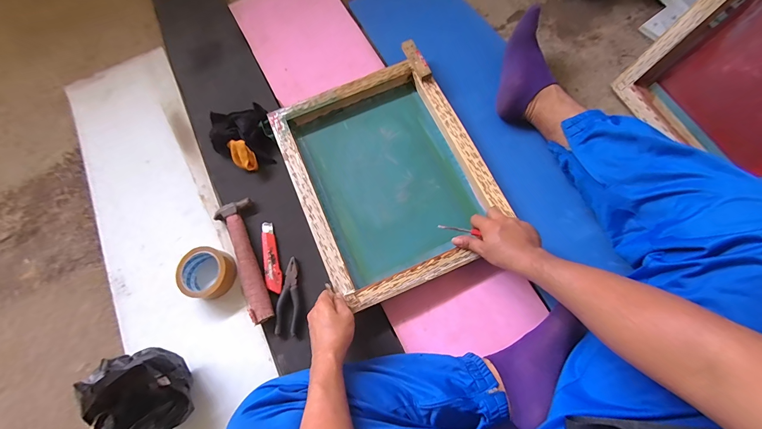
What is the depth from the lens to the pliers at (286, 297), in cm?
64.4
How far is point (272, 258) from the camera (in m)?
0.670
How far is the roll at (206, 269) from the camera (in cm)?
65.7
